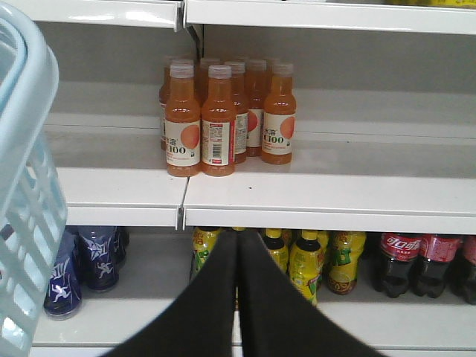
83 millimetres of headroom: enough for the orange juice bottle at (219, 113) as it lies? nope
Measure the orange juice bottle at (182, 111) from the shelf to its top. about 192 millimetres
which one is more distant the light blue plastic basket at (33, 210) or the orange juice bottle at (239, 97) the orange juice bottle
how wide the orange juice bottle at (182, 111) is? about 60 millimetres
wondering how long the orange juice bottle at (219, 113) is about 199 millimetres
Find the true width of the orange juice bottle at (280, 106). about 58 millimetres
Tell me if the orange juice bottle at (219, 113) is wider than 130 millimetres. nope
